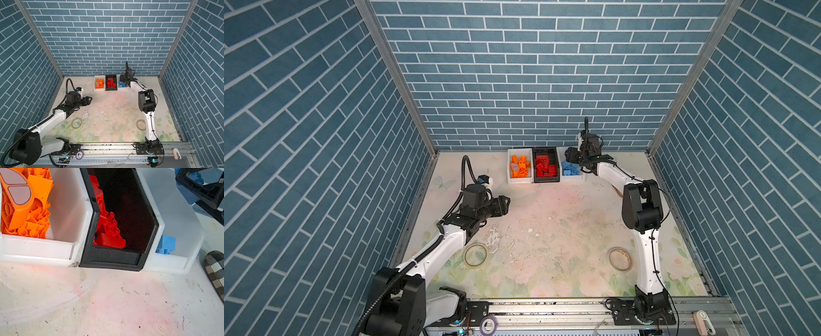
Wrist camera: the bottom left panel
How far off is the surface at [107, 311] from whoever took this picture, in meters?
about 0.323 meters
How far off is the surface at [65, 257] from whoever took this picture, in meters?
about 0.281 meters
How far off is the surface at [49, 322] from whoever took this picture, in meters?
about 0.252 meters
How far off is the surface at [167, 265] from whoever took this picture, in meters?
about 0.416 meters
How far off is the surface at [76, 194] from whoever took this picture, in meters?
about 0.299 meters
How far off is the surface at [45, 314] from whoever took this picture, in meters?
about 0.255 meters
